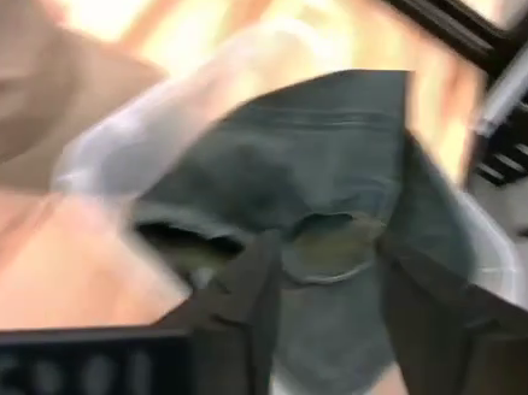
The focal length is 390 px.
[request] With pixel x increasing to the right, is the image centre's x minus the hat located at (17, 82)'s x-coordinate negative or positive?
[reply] Positive
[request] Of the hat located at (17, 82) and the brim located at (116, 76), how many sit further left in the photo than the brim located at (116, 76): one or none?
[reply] One
